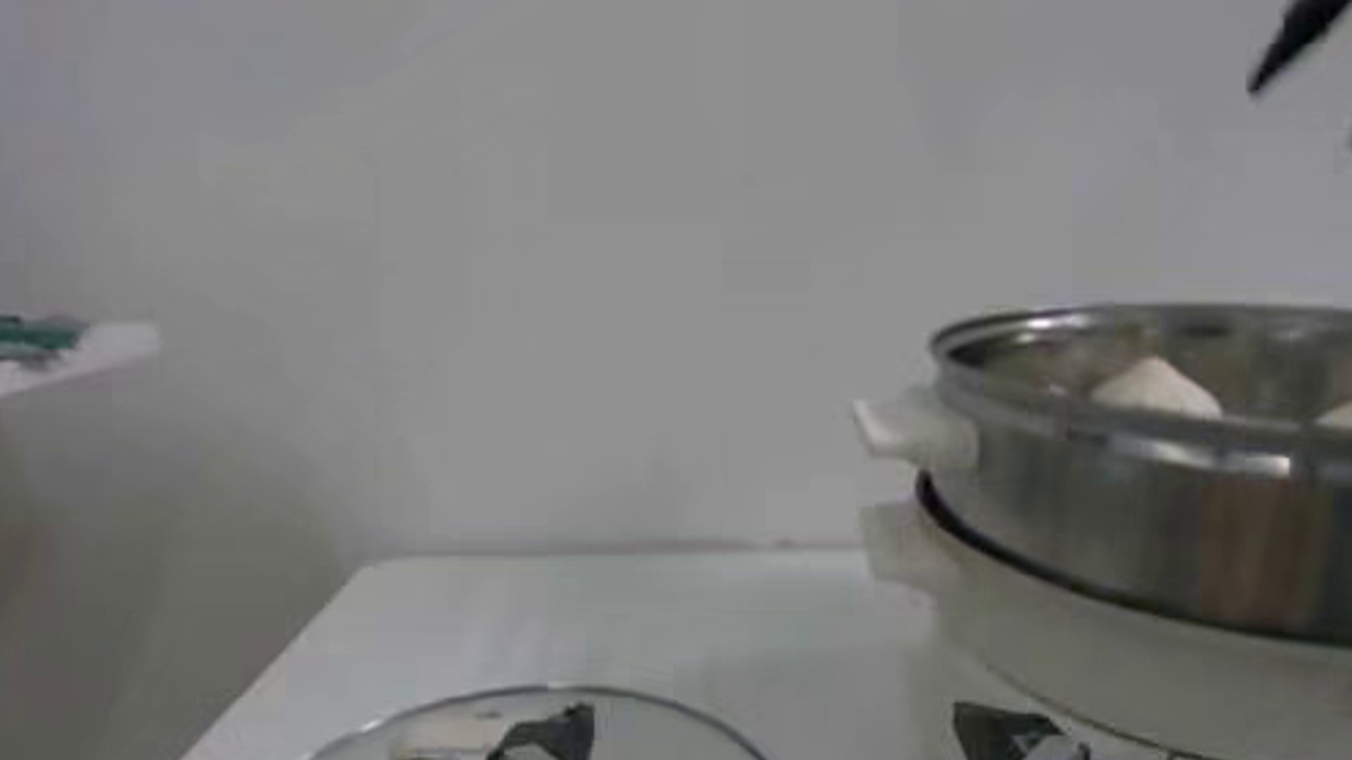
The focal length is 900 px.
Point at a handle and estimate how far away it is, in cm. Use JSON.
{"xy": [914, 429], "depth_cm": 37.9}
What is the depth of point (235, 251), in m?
0.666
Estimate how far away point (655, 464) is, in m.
0.728
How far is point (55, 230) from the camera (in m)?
0.658
